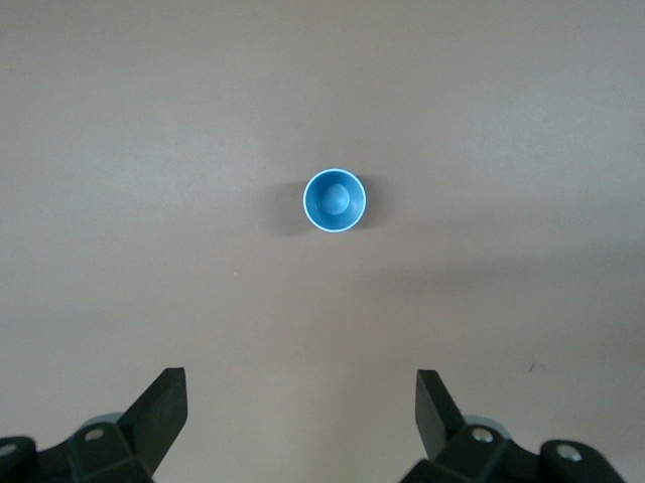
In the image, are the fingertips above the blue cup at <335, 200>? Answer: No.
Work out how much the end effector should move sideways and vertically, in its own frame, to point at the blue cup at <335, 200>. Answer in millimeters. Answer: Shift 23 millimeters to the right and 92 millimeters up.
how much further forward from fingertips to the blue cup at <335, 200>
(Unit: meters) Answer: 0.411 meters from the fingertips.
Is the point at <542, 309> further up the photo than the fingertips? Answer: Yes.
